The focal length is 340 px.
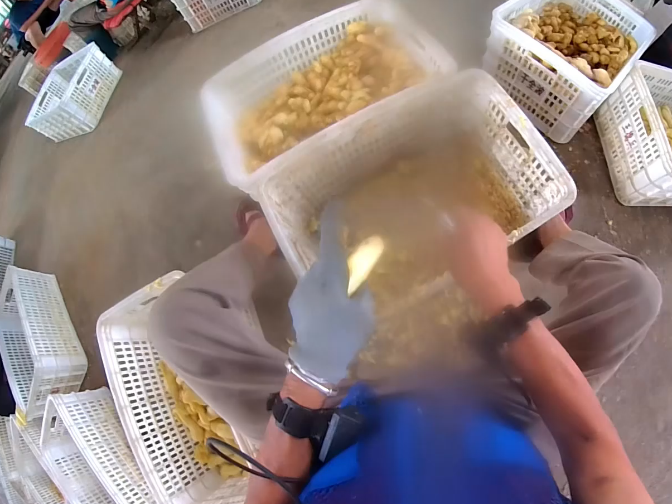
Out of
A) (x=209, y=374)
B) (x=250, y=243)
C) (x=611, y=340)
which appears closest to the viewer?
(x=611, y=340)

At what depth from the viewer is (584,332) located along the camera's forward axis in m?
0.344

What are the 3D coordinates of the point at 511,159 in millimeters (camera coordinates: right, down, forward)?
(377, -216, 673)

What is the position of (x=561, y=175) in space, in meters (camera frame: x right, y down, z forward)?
(0.407, -0.155, 0.528)

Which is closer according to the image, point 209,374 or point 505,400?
point 505,400

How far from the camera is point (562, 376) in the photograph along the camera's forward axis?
0.288 meters

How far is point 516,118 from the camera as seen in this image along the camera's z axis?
579 millimetres

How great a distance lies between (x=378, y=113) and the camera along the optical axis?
62.4 cm

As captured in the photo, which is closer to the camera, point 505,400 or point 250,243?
point 505,400

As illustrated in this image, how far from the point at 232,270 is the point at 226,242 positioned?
32.1cm

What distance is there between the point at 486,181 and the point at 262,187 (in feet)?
1.841

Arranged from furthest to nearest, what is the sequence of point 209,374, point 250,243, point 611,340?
point 250,243 > point 209,374 > point 611,340

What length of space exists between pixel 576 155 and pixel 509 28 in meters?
0.433

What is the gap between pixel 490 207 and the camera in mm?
846

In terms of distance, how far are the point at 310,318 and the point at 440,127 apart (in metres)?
0.621

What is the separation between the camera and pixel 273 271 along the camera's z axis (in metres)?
0.696

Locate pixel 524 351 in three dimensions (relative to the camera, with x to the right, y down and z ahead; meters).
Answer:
(0.206, 0.111, 0.327)

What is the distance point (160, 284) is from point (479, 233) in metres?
0.606

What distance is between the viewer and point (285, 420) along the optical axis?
12.45 inches

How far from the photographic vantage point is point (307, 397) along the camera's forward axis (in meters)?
0.323

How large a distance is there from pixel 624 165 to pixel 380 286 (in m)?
0.775

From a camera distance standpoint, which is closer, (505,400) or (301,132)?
(505,400)

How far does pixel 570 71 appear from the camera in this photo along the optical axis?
58.9cm
